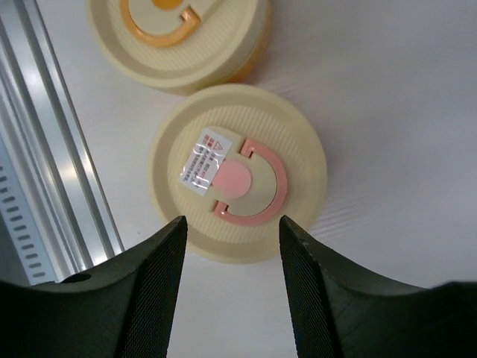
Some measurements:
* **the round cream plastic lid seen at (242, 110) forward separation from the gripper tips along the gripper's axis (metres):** 0.069
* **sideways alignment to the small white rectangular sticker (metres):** 0.013 to the left
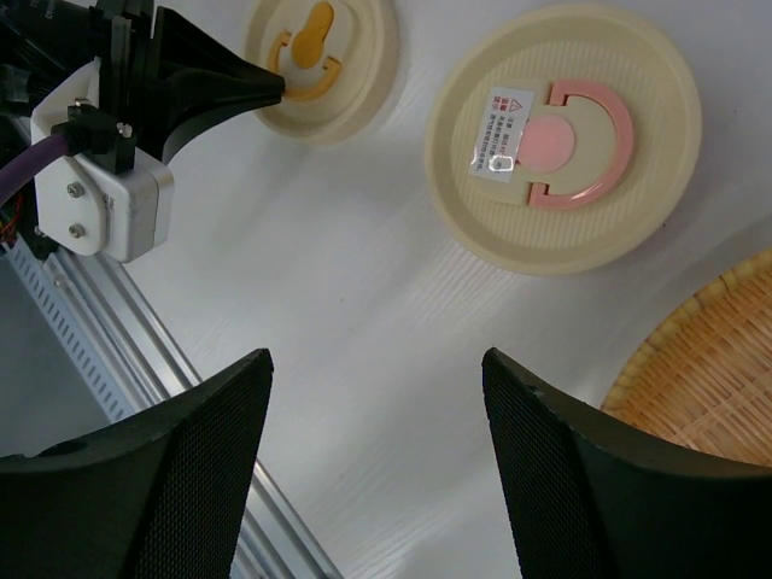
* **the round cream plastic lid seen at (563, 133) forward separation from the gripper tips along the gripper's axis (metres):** 0.098
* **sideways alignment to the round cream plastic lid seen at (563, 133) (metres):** 0.079 to the right
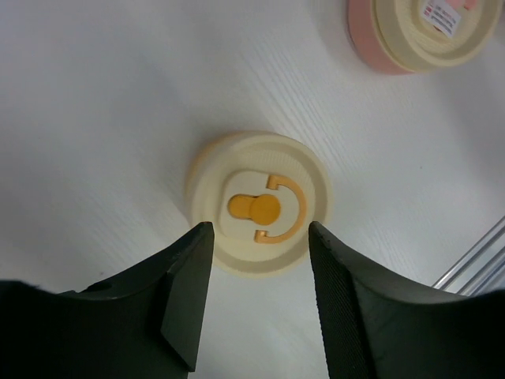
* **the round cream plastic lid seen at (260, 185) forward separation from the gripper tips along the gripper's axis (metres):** 0.070
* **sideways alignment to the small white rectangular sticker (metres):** 0.141 to the right
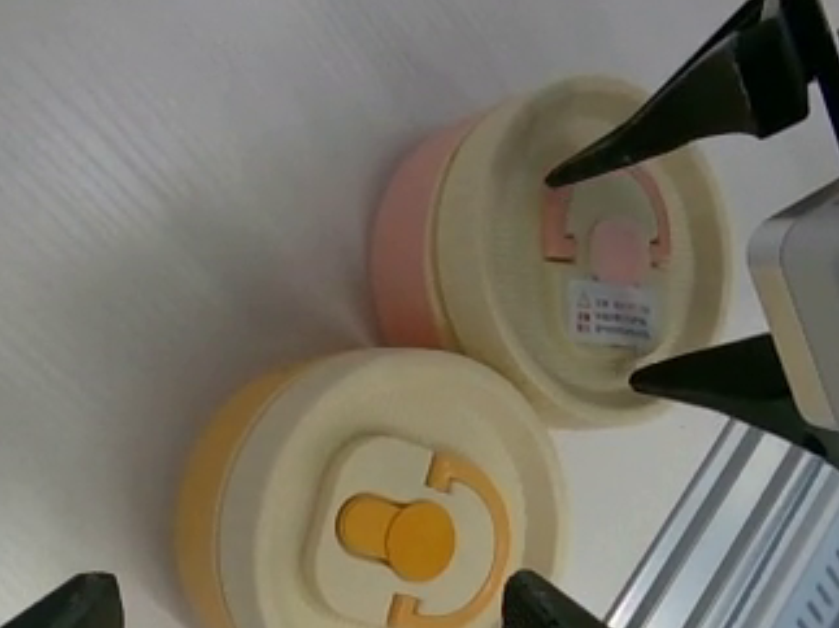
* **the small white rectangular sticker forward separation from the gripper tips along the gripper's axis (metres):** 0.173
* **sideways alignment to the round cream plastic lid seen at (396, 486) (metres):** 0.027 to the right
